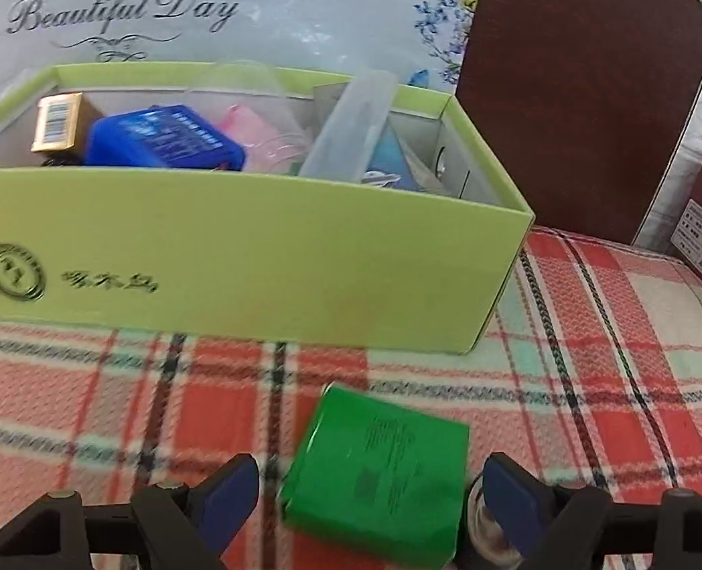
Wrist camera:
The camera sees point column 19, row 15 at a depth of 26.0 cm.
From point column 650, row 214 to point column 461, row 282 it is 31.4 cm.
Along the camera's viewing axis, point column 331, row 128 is 25.1 cm out.
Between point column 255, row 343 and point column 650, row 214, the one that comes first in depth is point column 255, row 343.
